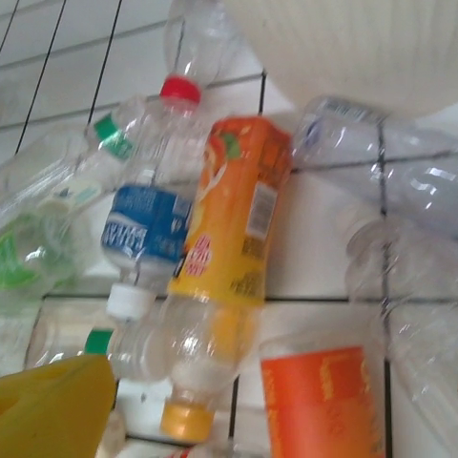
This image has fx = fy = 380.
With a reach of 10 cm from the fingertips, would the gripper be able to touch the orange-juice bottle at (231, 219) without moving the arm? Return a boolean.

false

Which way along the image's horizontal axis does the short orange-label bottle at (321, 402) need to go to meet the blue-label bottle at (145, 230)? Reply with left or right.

left

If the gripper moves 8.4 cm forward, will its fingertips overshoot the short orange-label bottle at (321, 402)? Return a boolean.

true

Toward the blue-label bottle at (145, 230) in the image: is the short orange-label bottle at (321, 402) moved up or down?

up

